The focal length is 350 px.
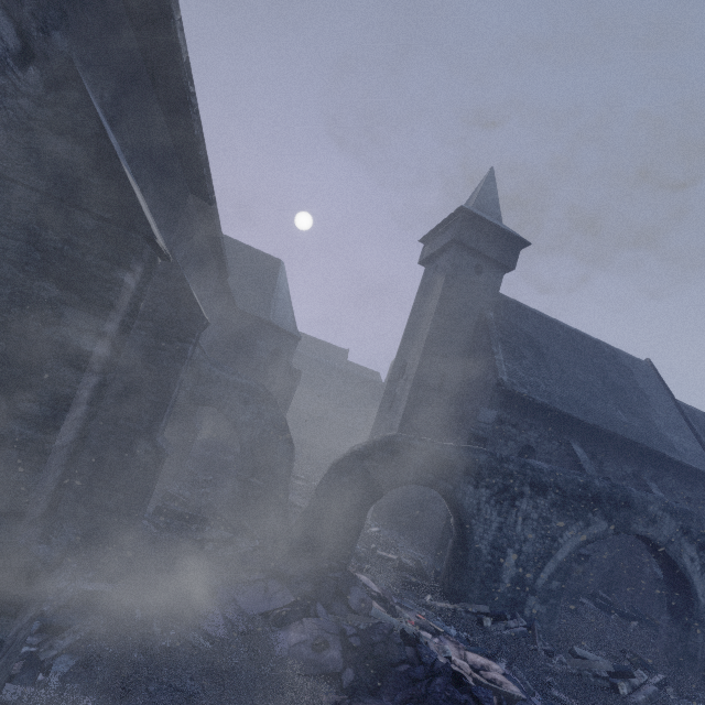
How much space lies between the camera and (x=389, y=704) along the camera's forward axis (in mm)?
5117

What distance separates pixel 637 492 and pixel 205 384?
13.2 m

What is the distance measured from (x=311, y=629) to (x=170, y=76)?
832cm

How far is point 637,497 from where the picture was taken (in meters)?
10.6

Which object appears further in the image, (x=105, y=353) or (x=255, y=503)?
(x=255, y=503)

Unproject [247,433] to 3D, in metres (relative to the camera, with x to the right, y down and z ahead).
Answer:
(-2.93, 2.26, 9.82)

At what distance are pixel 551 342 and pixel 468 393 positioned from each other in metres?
6.48

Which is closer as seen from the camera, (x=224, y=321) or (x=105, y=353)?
(x=105, y=353)

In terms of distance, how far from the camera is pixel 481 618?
866 centimetres

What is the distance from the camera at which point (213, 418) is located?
748 inches

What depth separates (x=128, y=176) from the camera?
10.5ft

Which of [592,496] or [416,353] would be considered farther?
[416,353]

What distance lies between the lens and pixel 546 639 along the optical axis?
31.7 ft

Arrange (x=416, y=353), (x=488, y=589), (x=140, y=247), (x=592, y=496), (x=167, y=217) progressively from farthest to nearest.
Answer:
(x=416, y=353), (x=592, y=496), (x=488, y=589), (x=167, y=217), (x=140, y=247)

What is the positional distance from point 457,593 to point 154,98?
1203 cm

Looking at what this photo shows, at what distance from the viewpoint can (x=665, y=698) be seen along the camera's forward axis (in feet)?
26.7

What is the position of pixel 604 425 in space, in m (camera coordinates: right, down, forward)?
(11.00, 3.20, 15.40)

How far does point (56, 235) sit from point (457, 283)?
16523mm

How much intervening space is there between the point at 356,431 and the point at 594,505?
88.0 feet

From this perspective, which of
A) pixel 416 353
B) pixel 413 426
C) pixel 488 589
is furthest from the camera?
pixel 416 353

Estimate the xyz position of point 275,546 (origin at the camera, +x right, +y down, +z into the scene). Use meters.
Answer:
(-1.88, 4.78, 8.67)

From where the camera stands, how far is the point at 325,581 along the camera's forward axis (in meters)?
7.40

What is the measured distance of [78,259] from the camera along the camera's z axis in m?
3.02
